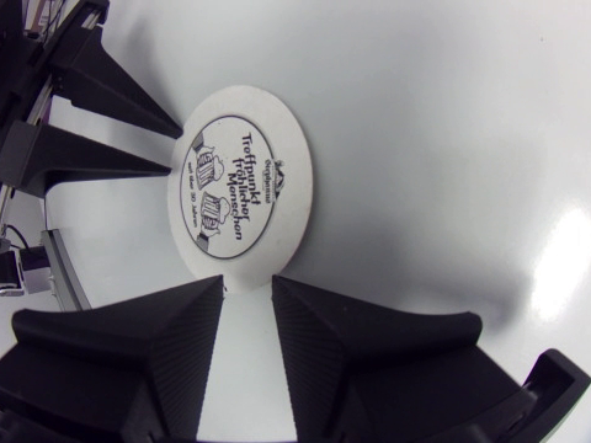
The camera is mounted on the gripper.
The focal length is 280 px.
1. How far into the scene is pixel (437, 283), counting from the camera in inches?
3.5
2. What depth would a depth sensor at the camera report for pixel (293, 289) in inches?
3.7
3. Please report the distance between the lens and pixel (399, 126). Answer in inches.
3.5
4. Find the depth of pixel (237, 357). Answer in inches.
5.9
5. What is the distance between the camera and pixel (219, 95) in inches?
5.0
